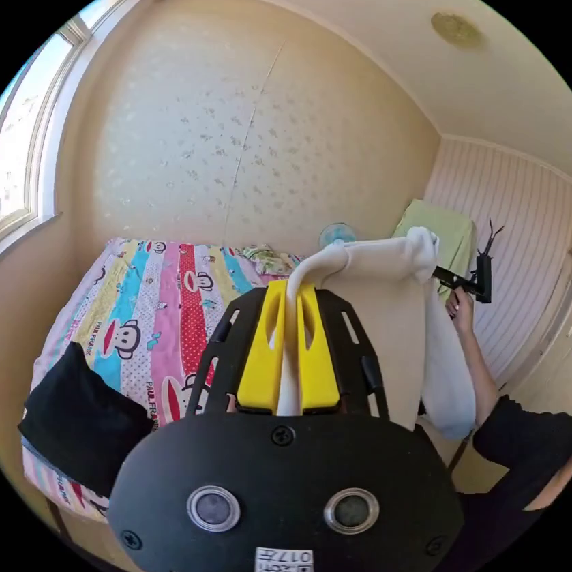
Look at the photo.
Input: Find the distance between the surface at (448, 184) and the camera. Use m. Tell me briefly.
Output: It's 1.82m away.
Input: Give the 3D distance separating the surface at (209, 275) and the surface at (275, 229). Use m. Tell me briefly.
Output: 0.78m or so.
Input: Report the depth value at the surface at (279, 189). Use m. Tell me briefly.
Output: Roughly 1.45m from the viewpoint.
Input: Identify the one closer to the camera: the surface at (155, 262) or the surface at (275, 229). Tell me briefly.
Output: That's the surface at (155, 262).
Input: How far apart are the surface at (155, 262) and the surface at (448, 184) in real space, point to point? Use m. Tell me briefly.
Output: Estimated: 3.37m.
